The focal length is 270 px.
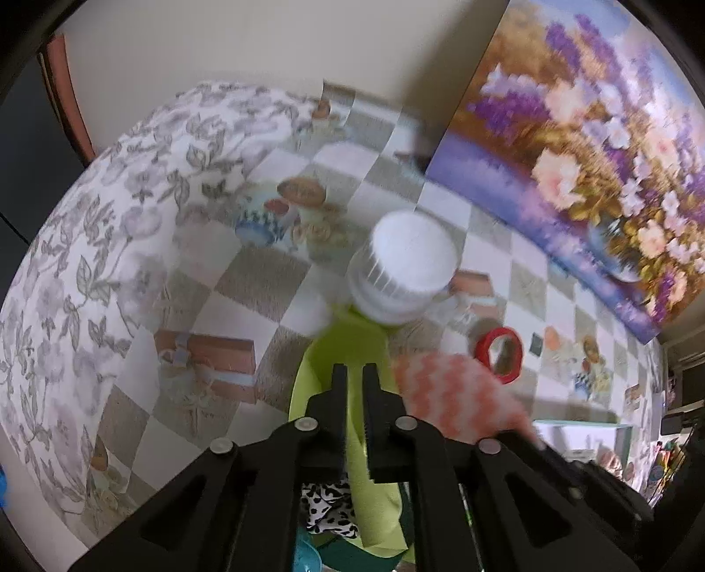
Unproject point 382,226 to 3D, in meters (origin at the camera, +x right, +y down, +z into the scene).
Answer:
(0.016, -0.039, 0.137)

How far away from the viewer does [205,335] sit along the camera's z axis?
196 millimetres

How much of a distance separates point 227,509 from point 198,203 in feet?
0.91

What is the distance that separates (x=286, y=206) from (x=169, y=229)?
0.410 feet

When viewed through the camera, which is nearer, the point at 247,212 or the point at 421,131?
the point at 247,212

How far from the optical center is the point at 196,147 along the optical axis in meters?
0.27

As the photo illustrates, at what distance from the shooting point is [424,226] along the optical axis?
14.2cm

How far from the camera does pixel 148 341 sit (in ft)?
0.60

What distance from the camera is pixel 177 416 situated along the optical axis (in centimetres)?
16.8

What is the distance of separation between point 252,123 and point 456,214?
0.974ft

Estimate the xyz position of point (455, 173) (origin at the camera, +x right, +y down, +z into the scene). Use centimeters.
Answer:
(12.6, -15.7, 28.4)

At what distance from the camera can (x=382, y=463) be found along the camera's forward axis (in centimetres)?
6.9

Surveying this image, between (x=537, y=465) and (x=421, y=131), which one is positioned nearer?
(x=537, y=465)

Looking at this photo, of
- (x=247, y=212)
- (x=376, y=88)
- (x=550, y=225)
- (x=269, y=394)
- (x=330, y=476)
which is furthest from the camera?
(x=376, y=88)

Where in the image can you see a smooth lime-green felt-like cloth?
(348, 347)

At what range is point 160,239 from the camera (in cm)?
21.6

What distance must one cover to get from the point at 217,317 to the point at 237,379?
0.176 ft

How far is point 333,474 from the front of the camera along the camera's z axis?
6.8cm
